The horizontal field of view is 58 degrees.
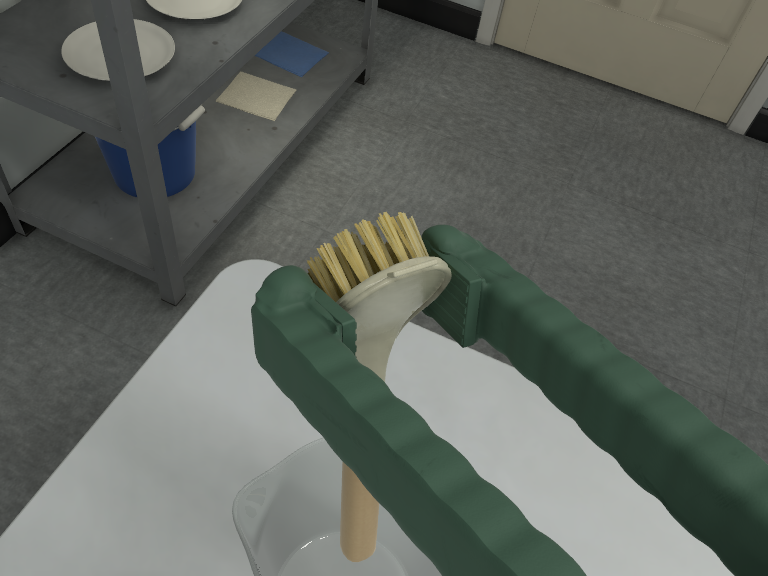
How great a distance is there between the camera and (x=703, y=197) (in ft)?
6.446

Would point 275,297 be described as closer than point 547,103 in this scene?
Yes

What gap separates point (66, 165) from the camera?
1.639 m

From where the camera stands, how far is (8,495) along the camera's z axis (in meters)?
1.254

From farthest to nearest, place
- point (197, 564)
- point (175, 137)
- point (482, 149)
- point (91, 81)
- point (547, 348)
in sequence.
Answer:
point (482, 149) → point (175, 137) → point (91, 81) → point (197, 564) → point (547, 348)

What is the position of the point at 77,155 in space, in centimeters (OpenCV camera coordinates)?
(-73.1, -31.6, 166.4)

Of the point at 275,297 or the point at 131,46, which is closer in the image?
the point at 275,297

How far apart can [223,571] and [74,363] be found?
41.99 inches

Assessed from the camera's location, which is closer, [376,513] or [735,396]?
[376,513]

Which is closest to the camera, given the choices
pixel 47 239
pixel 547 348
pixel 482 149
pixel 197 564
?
pixel 547 348

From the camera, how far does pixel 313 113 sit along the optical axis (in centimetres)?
185.4

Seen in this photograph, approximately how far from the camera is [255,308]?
0.255 m

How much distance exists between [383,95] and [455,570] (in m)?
2.022

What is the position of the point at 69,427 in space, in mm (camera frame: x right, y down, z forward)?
(-607, 269, 1346)

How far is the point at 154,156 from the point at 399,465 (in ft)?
3.778

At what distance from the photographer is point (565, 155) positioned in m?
2.015

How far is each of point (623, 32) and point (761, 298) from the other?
2.994ft

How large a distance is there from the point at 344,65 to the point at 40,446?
1279 mm

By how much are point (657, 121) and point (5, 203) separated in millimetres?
1827

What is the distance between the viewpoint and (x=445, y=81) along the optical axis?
217.7 centimetres

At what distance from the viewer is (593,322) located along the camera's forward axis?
1644 mm

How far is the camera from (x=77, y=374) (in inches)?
55.81

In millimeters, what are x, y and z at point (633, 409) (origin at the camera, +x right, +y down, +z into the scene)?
(77, 38, 216)
